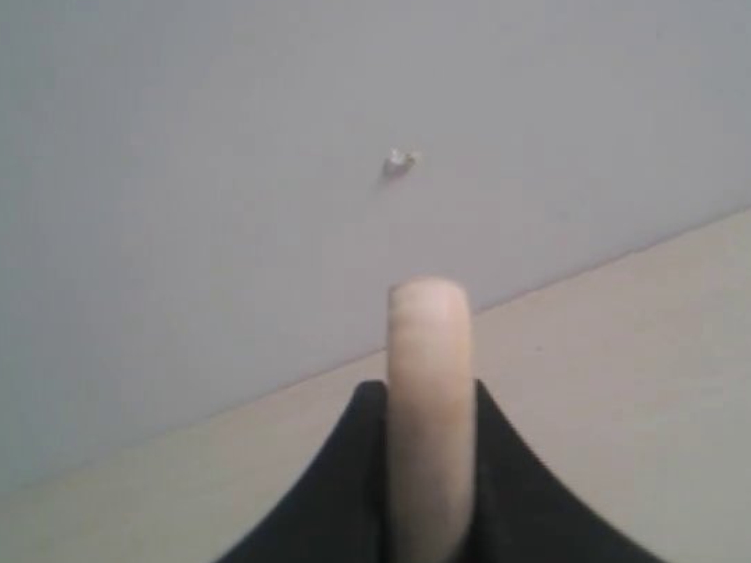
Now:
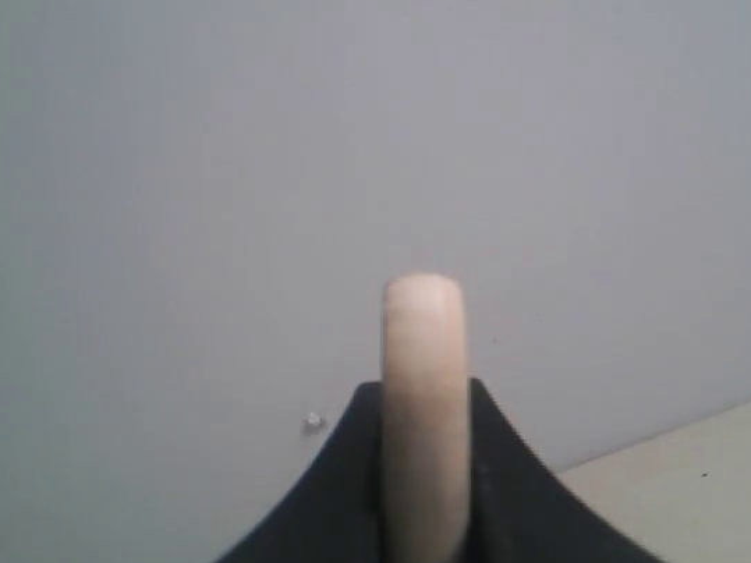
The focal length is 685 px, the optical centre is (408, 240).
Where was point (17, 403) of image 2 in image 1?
out of view
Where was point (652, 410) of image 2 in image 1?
out of view
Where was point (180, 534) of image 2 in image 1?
[203, 322]
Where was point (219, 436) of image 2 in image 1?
[257, 190]
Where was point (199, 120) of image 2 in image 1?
out of view
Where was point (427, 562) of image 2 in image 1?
moved
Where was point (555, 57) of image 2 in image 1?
out of view
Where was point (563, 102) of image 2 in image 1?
out of view
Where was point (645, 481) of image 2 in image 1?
out of view
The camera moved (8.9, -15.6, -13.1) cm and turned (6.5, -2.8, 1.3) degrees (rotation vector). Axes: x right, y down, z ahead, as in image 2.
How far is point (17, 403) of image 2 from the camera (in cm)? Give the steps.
Same point in image 1: out of view, so can't triangulate
Depth ~ 66.9 cm
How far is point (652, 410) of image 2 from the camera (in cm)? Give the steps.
Same point in image 1: out of view, so can't triangulate
Depth ~ 53.2 cm
